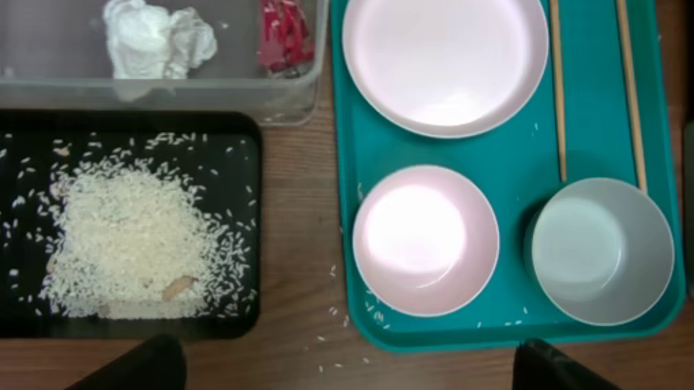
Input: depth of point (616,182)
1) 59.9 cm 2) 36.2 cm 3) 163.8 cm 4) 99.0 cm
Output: 2
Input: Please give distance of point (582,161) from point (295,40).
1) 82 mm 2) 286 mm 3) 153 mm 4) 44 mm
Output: 2
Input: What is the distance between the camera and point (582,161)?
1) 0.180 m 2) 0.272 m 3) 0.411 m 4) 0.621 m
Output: 3
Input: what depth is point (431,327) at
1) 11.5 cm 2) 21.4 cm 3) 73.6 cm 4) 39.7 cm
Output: 4
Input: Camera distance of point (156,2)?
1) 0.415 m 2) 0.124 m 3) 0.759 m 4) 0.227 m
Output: 1
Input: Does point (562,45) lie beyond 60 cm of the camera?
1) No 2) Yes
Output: 1
